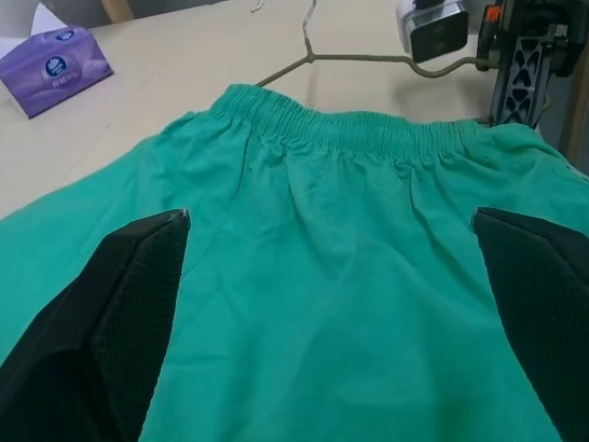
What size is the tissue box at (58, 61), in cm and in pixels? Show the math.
Actual size ≈ 11.7 cm
Edge pixels: (9, 90), (95, 41)
Size in the image = √((95 − 9)² + (90 − 41)²) = 99 px
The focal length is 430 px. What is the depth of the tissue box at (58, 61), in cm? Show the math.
Depth = focal length × actual size ÷ size in the image = 430 × 11.7 ÷ 99 = 50.8 cm
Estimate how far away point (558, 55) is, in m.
0.242
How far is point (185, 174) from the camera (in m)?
0.284
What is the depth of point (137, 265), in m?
0.074
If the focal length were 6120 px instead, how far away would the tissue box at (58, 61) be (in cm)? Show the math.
Depth = focal length × actual size ÷ size in the image = 6120 × 11.7 ÷ 99 = 723.3 cm
